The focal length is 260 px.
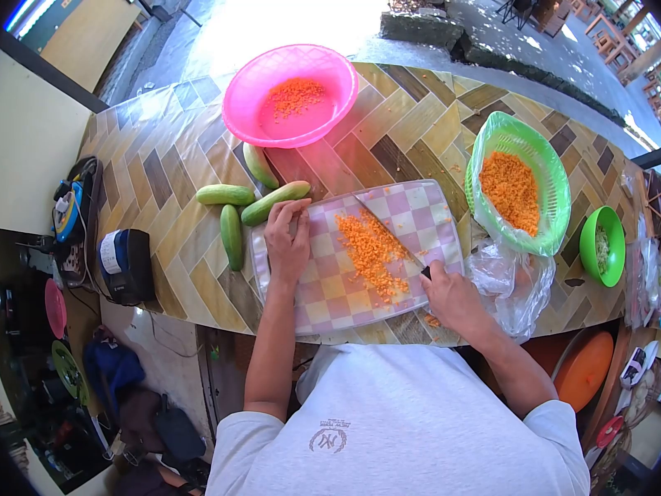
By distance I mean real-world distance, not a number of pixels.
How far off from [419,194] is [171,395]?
0.948 m

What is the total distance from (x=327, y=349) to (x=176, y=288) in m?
0.330

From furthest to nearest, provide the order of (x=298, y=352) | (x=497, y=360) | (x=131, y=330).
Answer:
1. (x=131, y=330)
2. (x=298, y=352)
3. (x=497, y=360)

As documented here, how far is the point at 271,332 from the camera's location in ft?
1.230

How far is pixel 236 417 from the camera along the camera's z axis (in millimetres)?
296

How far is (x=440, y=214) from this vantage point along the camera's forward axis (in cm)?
41.5

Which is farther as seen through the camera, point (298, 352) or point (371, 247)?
point (298, 352)

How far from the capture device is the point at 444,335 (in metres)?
0.418

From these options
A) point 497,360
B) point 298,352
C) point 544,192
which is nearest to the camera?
point 497,360

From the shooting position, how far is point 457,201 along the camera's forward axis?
1.425ft

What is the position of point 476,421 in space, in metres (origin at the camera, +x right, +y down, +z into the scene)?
(0.145, 0.178, 0.180)

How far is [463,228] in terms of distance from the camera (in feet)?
1.419

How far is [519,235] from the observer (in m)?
0.304

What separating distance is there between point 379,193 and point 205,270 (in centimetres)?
35.9

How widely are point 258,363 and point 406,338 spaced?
25.9cm

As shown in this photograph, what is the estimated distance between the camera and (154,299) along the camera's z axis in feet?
1.498

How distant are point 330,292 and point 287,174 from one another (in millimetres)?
229

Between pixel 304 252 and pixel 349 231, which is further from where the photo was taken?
pixel 349 231

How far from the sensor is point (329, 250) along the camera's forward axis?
16.92 inches

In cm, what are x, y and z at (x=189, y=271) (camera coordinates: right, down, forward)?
(-28.7, 5.0, 45.8)

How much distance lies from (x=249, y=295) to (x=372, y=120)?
41.3 centimetres

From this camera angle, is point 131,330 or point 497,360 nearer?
point 497,360

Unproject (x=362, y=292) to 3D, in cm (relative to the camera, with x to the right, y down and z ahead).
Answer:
(5.3, 7.4, 42.2)
